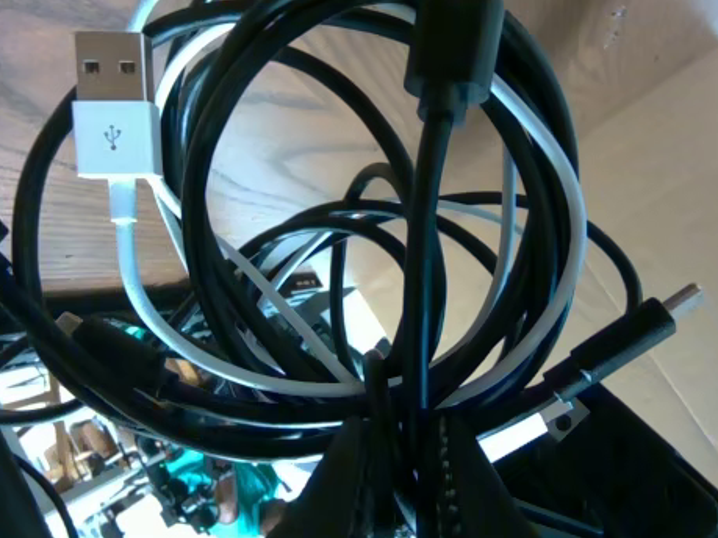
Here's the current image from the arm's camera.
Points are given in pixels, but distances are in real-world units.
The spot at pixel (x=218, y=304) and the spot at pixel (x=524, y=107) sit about 3.4 in from each other.
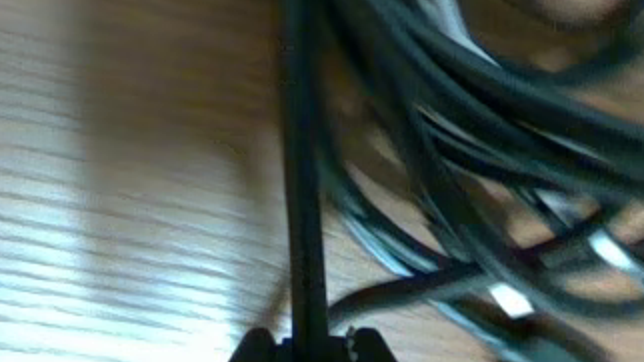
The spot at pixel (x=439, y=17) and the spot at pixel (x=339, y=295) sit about 2.4 in from each other.
